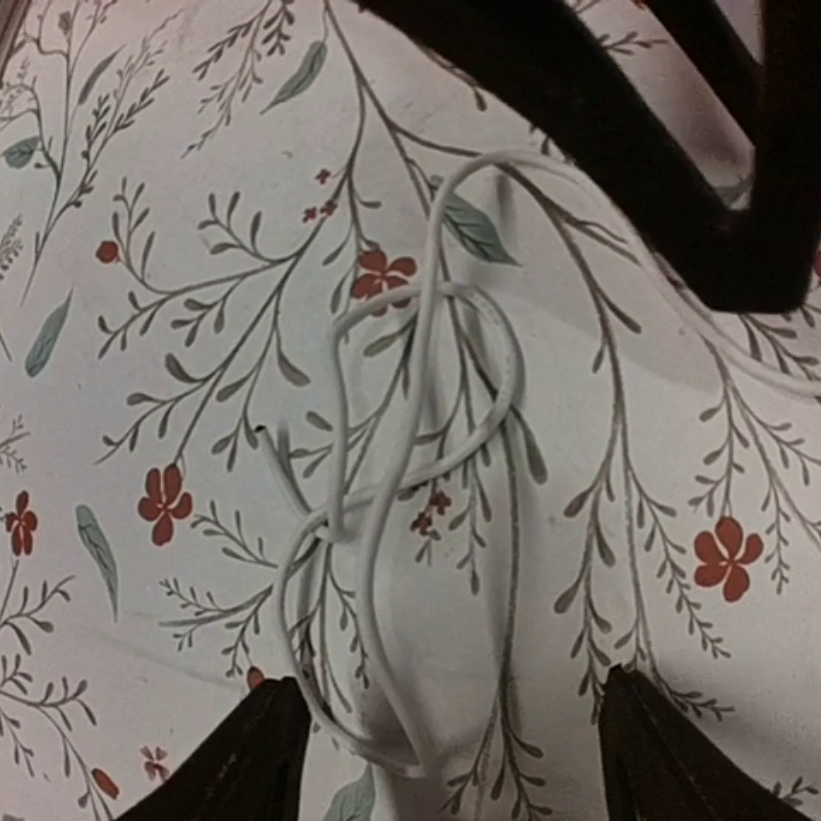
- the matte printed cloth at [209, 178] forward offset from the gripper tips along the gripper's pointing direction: 9 centimetres
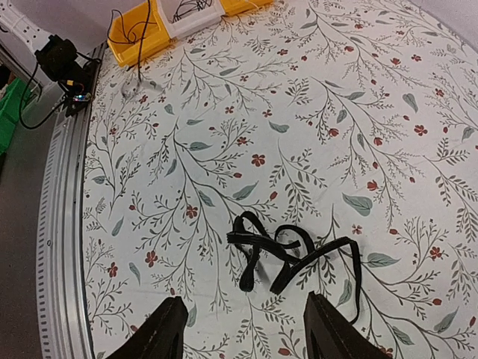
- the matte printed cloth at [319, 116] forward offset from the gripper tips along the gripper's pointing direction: 23 centimetres
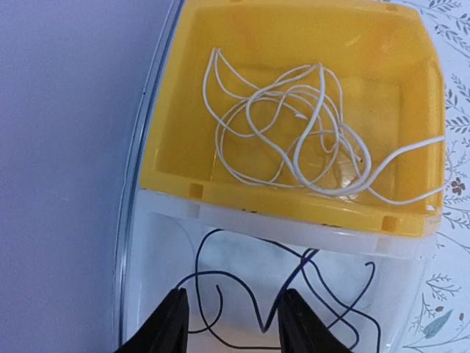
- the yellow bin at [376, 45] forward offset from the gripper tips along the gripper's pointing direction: 9 centimetres
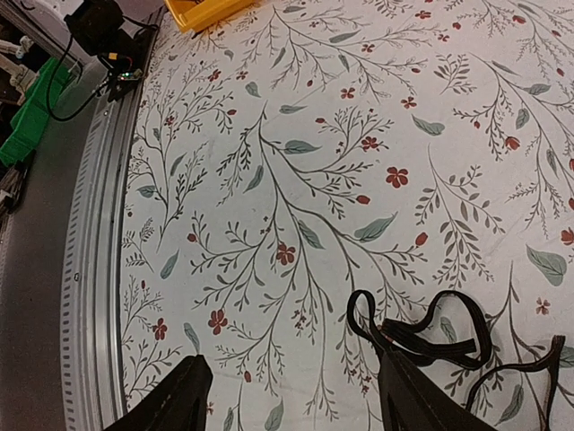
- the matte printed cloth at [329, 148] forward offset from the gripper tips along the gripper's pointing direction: 17 centimetres
